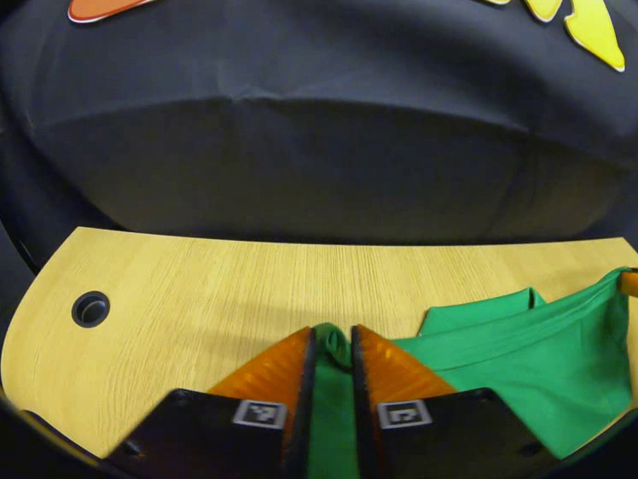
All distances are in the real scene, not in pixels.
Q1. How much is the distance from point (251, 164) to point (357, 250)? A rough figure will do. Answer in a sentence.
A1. I get 16 cm.

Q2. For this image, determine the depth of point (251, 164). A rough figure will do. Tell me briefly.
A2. 24 cm or so.

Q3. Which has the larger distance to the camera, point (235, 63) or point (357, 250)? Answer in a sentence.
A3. My answer is point (357, 250).

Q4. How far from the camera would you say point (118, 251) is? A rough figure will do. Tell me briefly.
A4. Maybe 27 cm.

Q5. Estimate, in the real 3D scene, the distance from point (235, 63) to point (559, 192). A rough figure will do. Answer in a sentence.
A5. I'd say 40 cm.

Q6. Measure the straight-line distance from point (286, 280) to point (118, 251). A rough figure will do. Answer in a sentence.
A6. It's about 22 cm.

